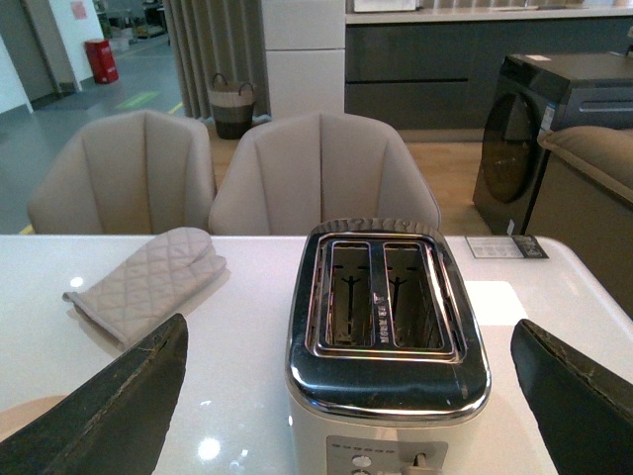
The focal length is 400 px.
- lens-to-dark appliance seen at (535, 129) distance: 1704 mm
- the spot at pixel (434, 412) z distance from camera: 254 mm
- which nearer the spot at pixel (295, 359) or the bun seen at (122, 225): Not in this picture
